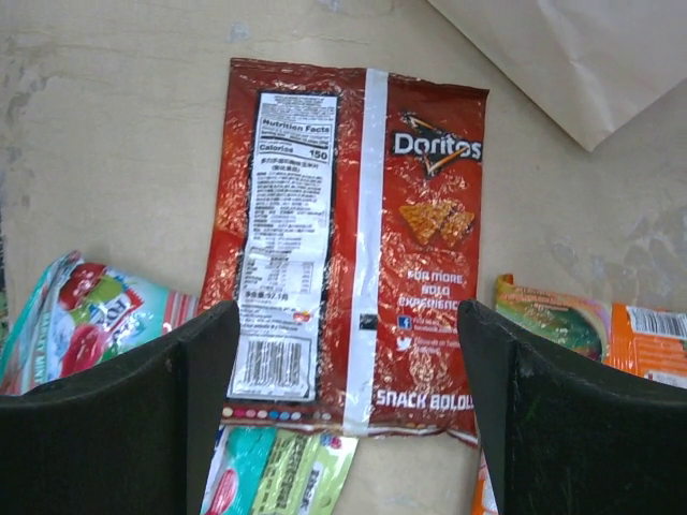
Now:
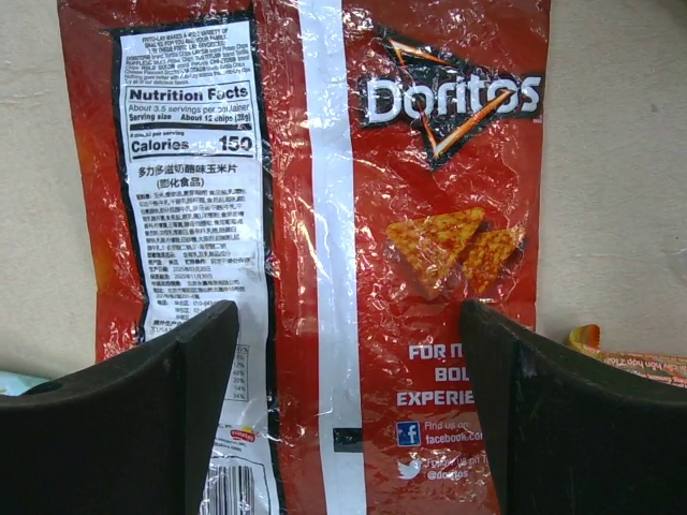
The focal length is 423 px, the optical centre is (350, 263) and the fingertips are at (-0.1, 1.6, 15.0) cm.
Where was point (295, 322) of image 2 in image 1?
[343, 251]
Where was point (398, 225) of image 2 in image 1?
[406, 206]
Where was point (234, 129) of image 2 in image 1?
[318, 147]
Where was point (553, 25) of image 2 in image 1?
[487, 122]
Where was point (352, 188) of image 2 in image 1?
[382, 184]
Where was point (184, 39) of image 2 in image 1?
[298, 99]
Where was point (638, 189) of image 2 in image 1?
[531, 207]
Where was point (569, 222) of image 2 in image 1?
[496, 220]
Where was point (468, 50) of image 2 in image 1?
[446, 126]
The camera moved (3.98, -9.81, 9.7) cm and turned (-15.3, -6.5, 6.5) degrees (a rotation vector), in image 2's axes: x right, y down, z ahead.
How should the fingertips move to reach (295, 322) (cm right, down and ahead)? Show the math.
Match in image 1: (343, 251)
Lens distortion: small
With the camera's turn undone = (343, 251) rotated by (15.3, 6.5, -6.5) degrees = (384, 132)
Disparity in y = 132 - 322 = -190 px
Pixels from centre = 132 - 263 = -131 px
Depth = (focal length * move down - pixels from centre * move ahead) / disparity = (423 * (-9.81) - (-131) * 9.7) / (-190) = (-4149.63 - (-1270.7)) / (-190) = -2878.93 / (-190) = 15.2 cm
Right of the camera = (x - centre x) * depth / focal length = (295 - 350) * 15.2 / 423 = -2.0 cm
Down from the camera = (y - centre y) * depth / focal length = (322 - 263) * 15.2 / 423 = 2.1 cm
Offset = (right, down, depth) - fingertips = (-2.0, 2.1, 15.2) - (-0.1, 1.6, 15.0) = (-1.9, 0.5, 0.2) cm
Is that point where the fingertips would close? yes
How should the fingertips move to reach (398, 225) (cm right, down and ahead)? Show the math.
Match in image 1: (406, 206)
Lens distortion: small
With the camera's turn undone = (406, 206) rotated by (15.3, 6.5, -6.5) degrees = (448, 71)
Disparity in y = 71 - 225 = -154 px
Pixels from centre = 71 - 263 = -192 px
Depth = (focal length * move down - pixels from centre * move ahead) / disparity = (423 * (-9.81) - (-192) * 9.7) / (-154) = (-4149.63 - (-1862.4)) / (-154) = -2287.23 / (-154) = 14.9 cm
Right of the camera = (x - centre x) * depth / focal length = (398 - 350) * 14.9 / 423 = 1.7 cm
Down from the camera = (y - centre y) * depth / focal length = (225 - 263) * 14.9 / 423 = -1.3 cm
Offset = (right, down, depth) - fingertips = (1.7, -1.3, 14.9) - (-0.1, 1.6, 15.0) = (1.8, -2.9, -0.1) cm
Is that point where the fingertips would close? no
